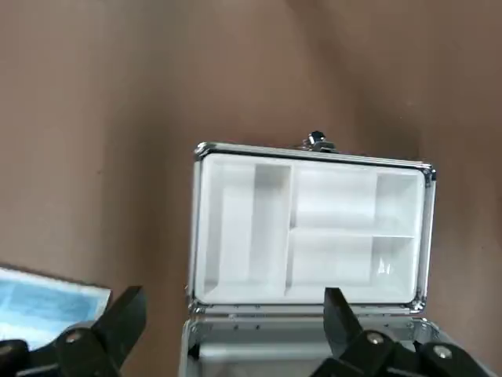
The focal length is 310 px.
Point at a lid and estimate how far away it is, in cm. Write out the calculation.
Location: (292, 224)
Edge pixels: (305, 313), (316, 151)
Size in pixels = √((316 − 305)² + (313 − 151)²) = 162 px
True size ≈ 16.1 cm
Distance = focal length × true size ÷ size in pixels = 310 × 16.1 ÷ 162 = 30.8 cm
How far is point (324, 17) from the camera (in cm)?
41.8
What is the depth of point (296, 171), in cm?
32.5
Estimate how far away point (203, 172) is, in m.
0.28
